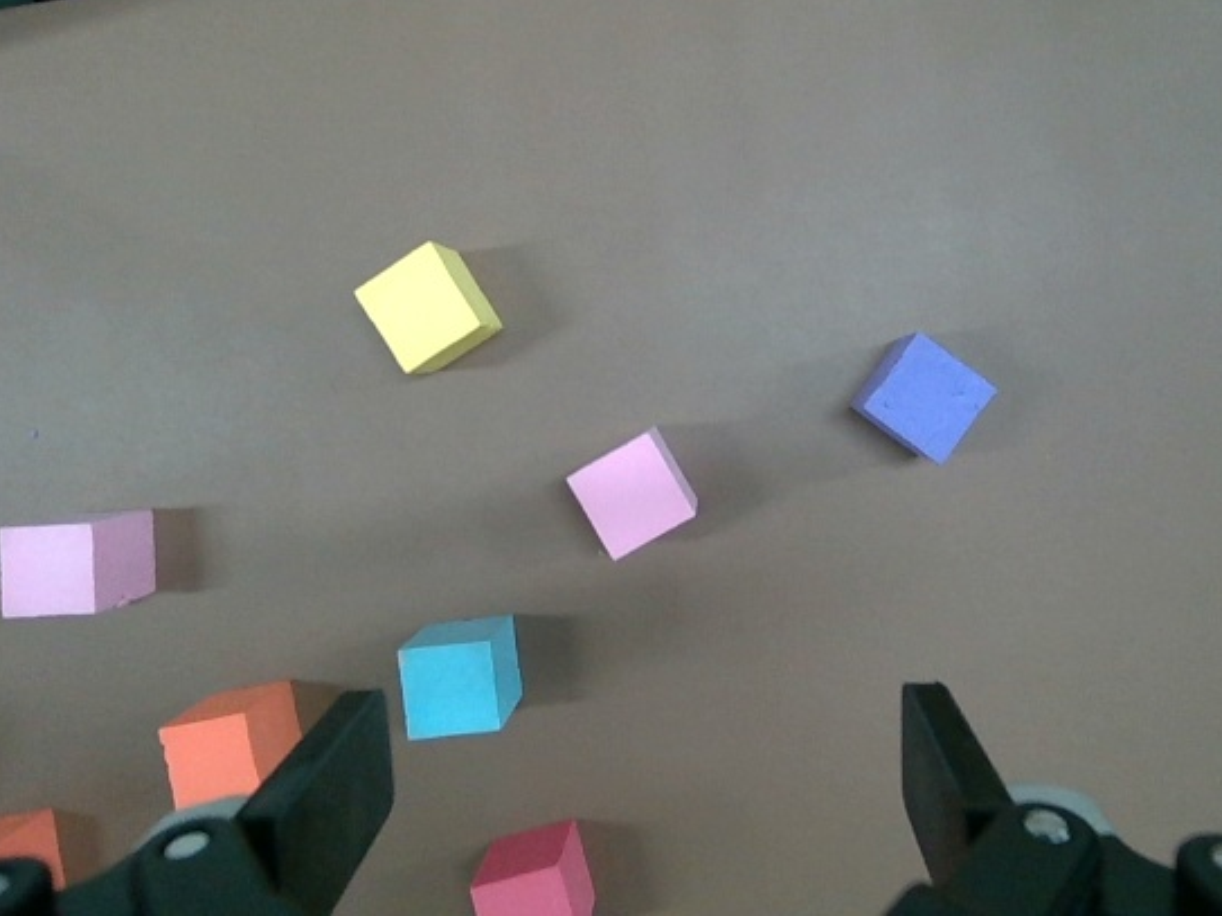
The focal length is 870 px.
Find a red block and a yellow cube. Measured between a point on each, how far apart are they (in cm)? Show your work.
Red block: at (532, 872), depth ≈ 55.3 cm
Yellow cube: at (426, 307), depth ≈ 54.6 cm
Difference in the image plane ≈ 36.6 cm
Depth difference = 55.3 - 54.6 = 0.7 cm
Straight-line distance = √(difference in the image plane² + depth difference²) = √(36.6² + 0.7²) = 36.6 cm
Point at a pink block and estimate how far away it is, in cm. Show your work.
Position in the image: (633, 494)
Edge pixels: (591, 519), (679, 469)
Apparent span = √((679 - 591)² + (519 - 469)²) = 101 px
Actual span ≈ 6.3 cm
Distance from the camera = focal length · actual span / apparent span = 870 · 6.3 / 101 = 54.3 cm
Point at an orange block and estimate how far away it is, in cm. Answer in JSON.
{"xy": [228, 741], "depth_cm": 55.4}
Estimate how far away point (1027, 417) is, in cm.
59.2
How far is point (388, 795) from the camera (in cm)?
14.8
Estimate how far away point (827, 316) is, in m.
0.597
